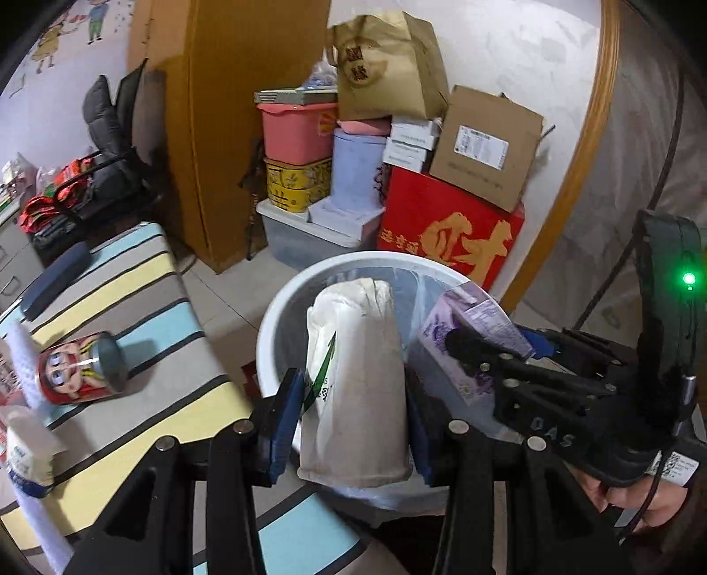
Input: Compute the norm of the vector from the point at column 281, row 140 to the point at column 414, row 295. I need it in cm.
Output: About 69.2 centimeters
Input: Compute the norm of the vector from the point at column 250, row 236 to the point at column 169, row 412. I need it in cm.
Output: About 92.6 centimeters
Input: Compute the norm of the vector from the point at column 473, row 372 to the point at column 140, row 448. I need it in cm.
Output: About 23.5 centimeters
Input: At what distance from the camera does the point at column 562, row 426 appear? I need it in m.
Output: About 0.068 meters
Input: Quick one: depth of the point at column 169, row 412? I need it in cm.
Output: About 15.6 centimeters
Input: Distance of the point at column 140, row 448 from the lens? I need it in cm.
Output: About 13.1 centimeters
